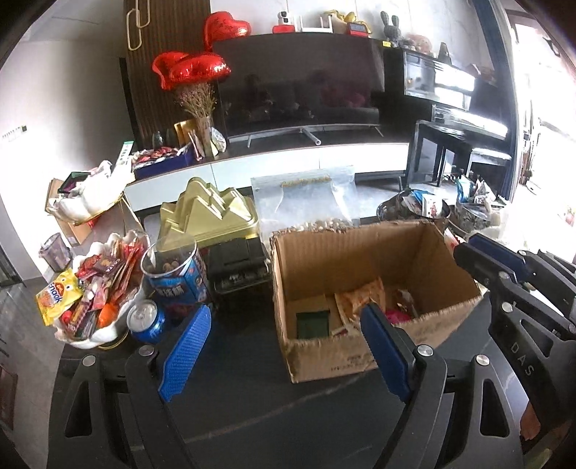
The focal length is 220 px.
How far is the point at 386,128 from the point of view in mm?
1500

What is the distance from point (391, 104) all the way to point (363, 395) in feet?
5.942

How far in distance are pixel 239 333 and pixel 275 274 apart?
172 millimetres

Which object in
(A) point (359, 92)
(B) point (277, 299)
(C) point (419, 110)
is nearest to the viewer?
(B) point (277, 299)

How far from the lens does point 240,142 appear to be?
1.448 m

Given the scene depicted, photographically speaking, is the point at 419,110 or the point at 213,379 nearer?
the point at 213,379

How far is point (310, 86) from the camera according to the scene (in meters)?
1.276

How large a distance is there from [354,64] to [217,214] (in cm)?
152.7

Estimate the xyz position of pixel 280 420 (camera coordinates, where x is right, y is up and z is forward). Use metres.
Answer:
(-0.010, -0.244, 0.220)

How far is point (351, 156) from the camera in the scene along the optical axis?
131.4 cm

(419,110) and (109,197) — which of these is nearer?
(109,197)

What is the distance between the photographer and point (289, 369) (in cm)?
21.8

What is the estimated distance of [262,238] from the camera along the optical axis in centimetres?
44.3

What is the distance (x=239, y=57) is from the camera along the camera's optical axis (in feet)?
3.522

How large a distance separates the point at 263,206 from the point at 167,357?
1.219 feet

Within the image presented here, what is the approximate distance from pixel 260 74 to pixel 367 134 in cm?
85.2

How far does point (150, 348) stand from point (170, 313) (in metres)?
0.294

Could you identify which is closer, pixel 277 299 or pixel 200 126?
pixel 277 299

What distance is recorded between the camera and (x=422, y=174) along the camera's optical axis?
1.768 metres

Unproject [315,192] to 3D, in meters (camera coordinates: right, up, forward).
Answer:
(0.052, 0.082, 0.424)

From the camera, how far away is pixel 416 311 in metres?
0.315

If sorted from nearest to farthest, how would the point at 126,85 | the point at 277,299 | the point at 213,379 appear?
1. the point at 277,299
2. the point at 213,379
3. the point at 126,85

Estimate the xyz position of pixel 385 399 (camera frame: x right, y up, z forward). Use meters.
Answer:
(0.136, -0.225, 0.225)
